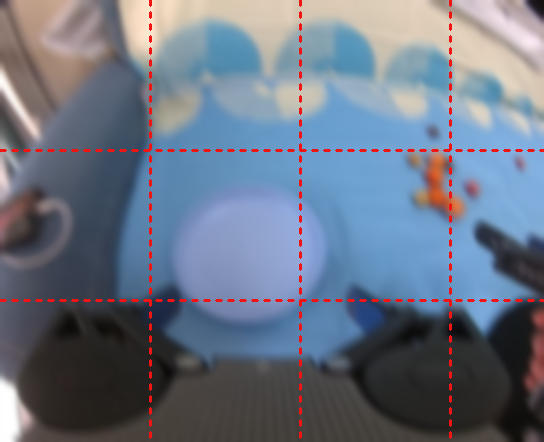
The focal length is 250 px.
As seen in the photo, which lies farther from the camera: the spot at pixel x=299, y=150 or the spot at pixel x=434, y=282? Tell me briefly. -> The spot at pixel x=299, y=150, I'd say.
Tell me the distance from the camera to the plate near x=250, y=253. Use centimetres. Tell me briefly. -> Estimated at 35.0 cm.
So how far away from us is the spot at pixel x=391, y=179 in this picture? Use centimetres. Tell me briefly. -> Looks like 41.1 cm.
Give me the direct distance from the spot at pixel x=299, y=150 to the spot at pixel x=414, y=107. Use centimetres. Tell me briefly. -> Around 37.4 cm, point to point.
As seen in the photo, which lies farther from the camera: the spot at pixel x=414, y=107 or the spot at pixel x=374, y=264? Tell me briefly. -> The spot at pixel x=414, y=107 is further.
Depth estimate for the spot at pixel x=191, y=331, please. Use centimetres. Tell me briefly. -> That's 29.7 cm.
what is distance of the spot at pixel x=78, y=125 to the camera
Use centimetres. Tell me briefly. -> That's 32.5 cm.
